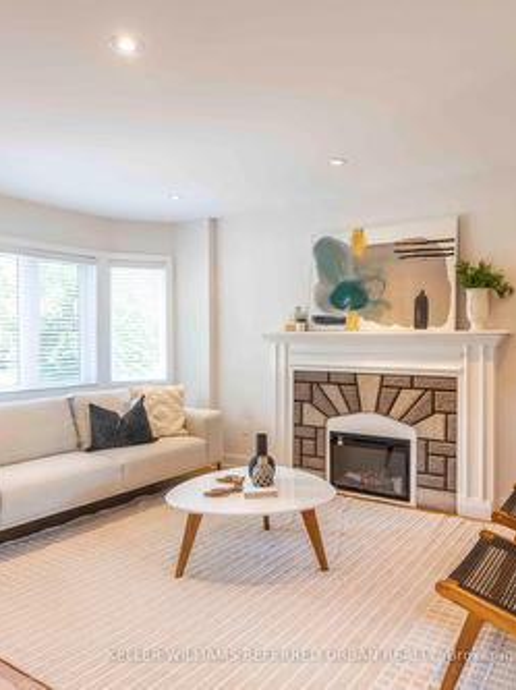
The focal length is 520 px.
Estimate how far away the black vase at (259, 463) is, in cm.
309.2
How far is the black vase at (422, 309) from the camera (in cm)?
397.9
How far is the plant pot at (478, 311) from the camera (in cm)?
362.9
